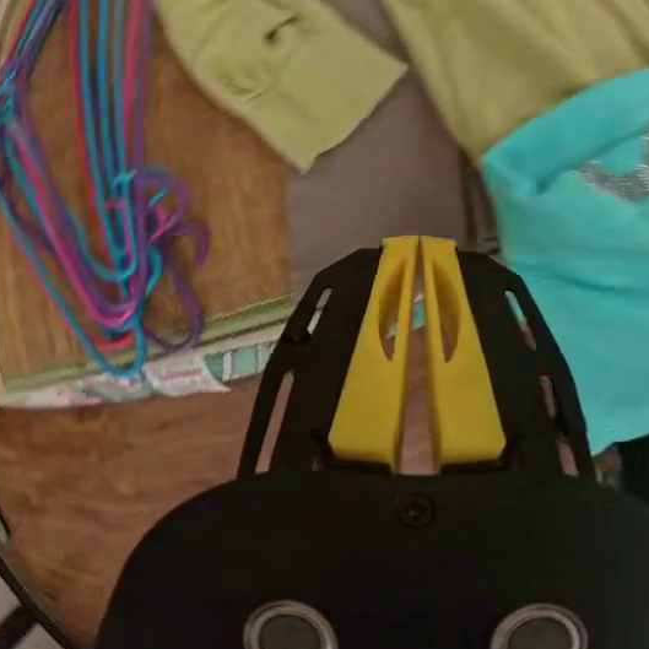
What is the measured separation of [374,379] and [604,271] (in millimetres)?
240

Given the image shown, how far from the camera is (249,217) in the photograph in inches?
11.55

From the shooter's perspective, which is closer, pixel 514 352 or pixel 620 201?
pixel 514 352

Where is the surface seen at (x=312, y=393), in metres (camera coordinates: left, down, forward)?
(0.003, 0.016, 0.080)

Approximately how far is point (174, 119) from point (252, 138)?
9.0 centimetres

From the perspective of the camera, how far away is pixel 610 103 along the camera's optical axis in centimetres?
16.4

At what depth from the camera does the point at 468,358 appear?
0.252ft

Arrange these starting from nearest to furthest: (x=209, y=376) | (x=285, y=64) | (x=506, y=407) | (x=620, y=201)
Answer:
(x=506, y=407) < (x=620, y=201) < (x=285, y=64) < (x=209, y=376)

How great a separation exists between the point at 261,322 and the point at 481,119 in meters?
0.259

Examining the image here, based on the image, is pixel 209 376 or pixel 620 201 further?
pixel 209 376

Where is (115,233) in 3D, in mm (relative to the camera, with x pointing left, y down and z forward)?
(182, -65, 268)

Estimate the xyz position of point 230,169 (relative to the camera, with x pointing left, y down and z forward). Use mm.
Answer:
(91, -132, 290)

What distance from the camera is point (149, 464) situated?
1258mm

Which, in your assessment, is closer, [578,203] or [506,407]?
[506,407]

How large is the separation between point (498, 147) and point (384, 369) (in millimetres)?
221

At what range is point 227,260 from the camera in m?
0.302

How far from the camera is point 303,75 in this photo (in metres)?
0.246

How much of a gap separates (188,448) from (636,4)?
5.186 feet

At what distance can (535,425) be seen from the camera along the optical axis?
6.2 centimetres

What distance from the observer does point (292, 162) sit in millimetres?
277

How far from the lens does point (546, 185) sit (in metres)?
0.195

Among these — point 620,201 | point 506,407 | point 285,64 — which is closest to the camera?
point 506,407

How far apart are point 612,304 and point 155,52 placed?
0.514m
